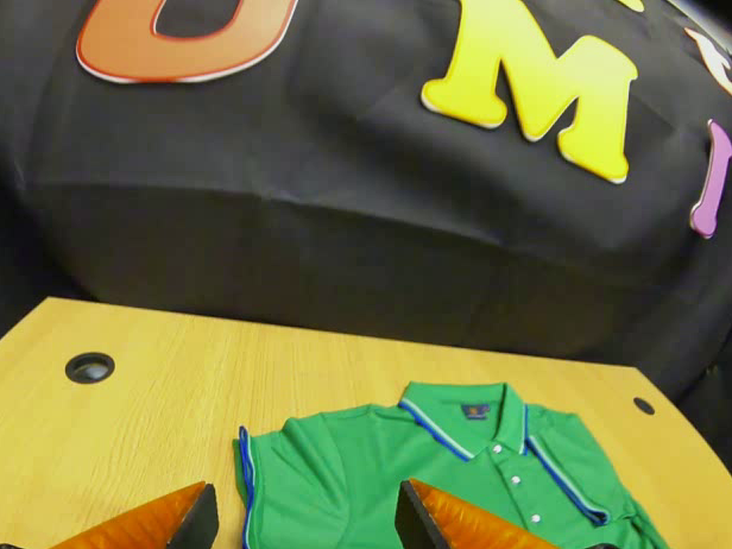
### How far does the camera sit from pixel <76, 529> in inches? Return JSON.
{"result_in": 5.1}

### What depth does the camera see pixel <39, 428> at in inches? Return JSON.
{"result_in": 7.6}

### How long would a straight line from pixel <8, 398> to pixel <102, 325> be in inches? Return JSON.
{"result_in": 6.5}

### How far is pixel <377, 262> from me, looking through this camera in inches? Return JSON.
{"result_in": 18.2}

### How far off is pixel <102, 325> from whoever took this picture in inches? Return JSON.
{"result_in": 14.3}

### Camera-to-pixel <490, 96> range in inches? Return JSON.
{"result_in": 16.1}

